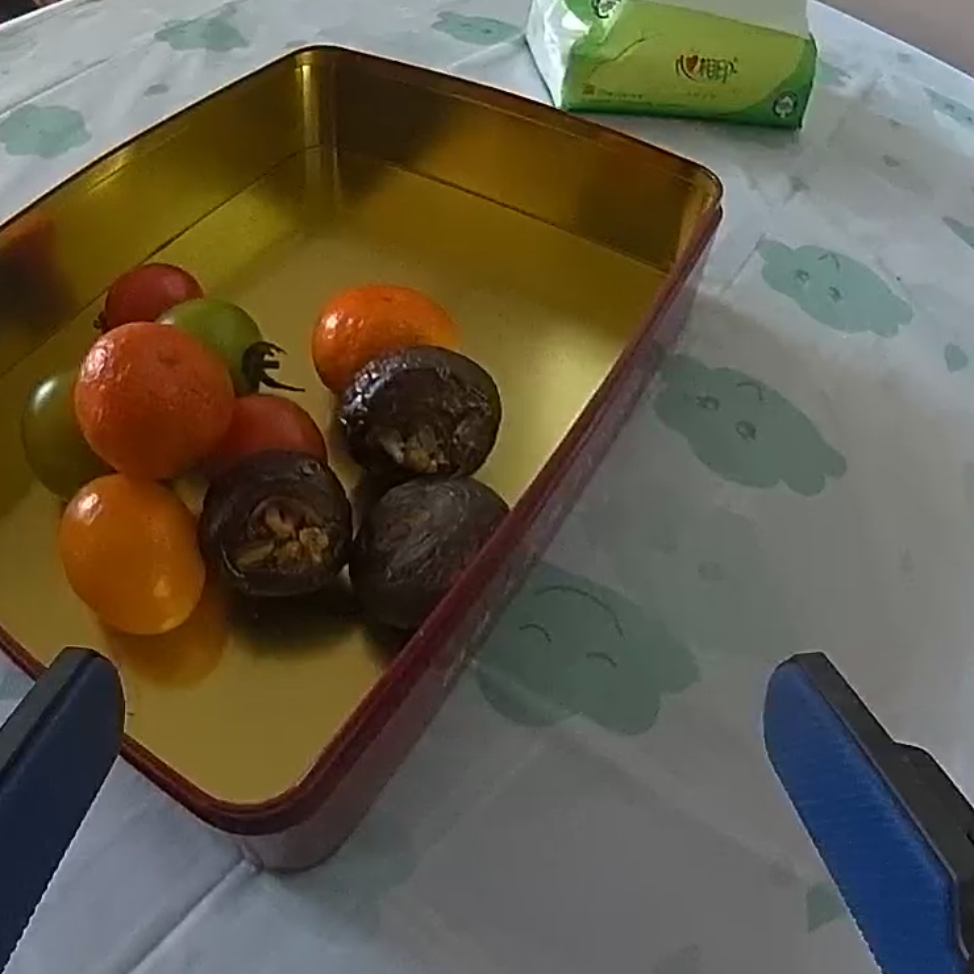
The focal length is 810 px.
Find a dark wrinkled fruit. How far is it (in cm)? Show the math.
Location: (283, 524)
Opposite edges: (198, 523), (352, 523)
Apparent size = 352 - 198 = 154 px
Actual size ≈ 3.5 cm
Depth = focal length × actual size / apparent size = 810 × 3.5 / 154 = 18.4 cm
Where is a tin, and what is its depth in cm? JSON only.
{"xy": [516, 153], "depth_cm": 28.4}
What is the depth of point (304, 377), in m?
0.247
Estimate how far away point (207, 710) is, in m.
0.177
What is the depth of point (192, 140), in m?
0.268
